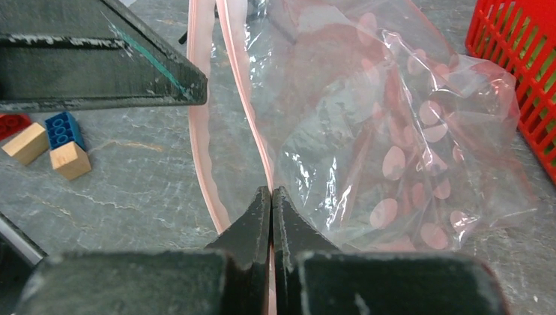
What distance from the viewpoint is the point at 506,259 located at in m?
0.304

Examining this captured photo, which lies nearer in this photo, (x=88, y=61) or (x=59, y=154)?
(x=88, y=61)

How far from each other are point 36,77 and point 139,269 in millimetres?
114

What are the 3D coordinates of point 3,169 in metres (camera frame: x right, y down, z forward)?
(-0.358, 0.016, 0.415)

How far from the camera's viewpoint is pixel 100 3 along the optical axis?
0.374ft

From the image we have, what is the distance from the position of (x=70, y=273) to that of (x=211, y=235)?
32.1cm

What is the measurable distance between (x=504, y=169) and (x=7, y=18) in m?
0.412

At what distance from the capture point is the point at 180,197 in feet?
1.214

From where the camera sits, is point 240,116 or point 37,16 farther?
point 240,116

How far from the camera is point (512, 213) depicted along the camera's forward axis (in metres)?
0.325

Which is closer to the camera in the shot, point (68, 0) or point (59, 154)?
point (68, 0)

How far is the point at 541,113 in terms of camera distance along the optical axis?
13.23 inches

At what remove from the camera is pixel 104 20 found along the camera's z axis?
0.116 meters

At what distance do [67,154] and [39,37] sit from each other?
0.322 metres

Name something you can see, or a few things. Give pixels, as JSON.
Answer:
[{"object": "zipper", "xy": [198, 148]}]

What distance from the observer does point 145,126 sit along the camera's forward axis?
43.3 cm

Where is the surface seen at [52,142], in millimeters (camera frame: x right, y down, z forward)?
(-288, -20, 408)

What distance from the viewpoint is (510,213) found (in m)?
0.325
